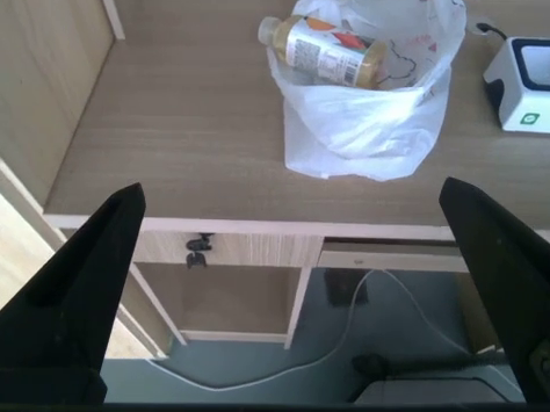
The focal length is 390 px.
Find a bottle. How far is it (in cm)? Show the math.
Location: (318, 47)
Edges: (313, 73), (331, 24)
Apparent span = sqrt((331 - 313)**2 + (73 - 24)**2) = 52 px
Real span ~ 6.4 cm
Depth = focal length * real span / apparent span = 390 * 6.4 / 52 = 48.0 cm
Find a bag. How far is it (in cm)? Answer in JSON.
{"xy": [362, 132], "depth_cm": 35.8}
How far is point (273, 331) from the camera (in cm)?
91.7
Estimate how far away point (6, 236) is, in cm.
43.2
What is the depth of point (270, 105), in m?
0.50
